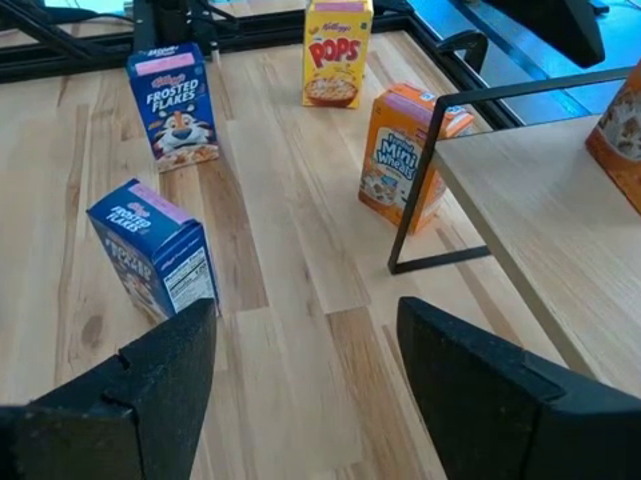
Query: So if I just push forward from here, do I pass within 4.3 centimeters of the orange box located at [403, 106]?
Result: no
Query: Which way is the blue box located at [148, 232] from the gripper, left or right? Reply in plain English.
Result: For the blue box located at [148, 232], it's left.
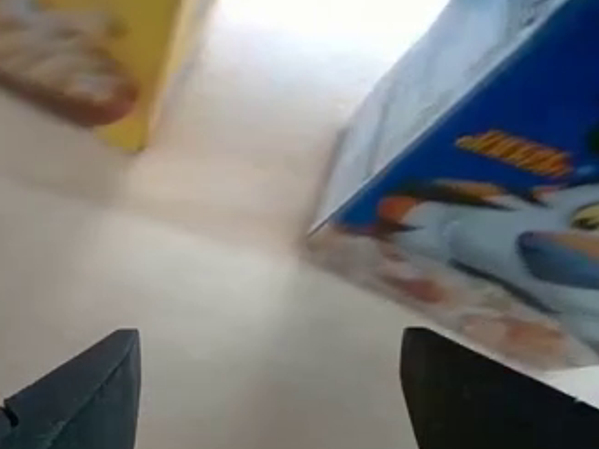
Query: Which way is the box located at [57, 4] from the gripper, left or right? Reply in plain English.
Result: For the box located at [57, 4], it's left.
